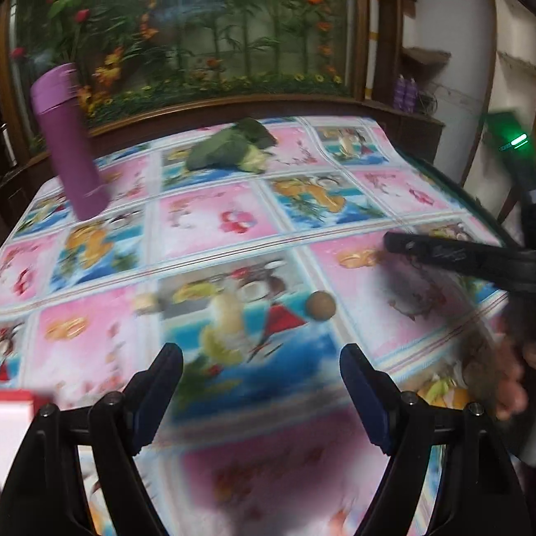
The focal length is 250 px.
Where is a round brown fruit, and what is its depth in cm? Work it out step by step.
Pixel: (320, 304)
Edges: (304, 306), (336, 306)
Size in pixels = 336 − 304 = 32 px
Real size ≈ 2.6 cm
Depth = focal length × real size ÷ size in pixels = 250 × 2.6 ÷ 32 = 20.3 cm
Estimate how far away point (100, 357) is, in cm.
16.8
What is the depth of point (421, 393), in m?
0.146
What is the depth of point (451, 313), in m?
0.190
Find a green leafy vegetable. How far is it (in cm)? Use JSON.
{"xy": [230, 149], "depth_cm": 33.4}
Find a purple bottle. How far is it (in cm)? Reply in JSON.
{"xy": [65, 139], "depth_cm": 21.0}
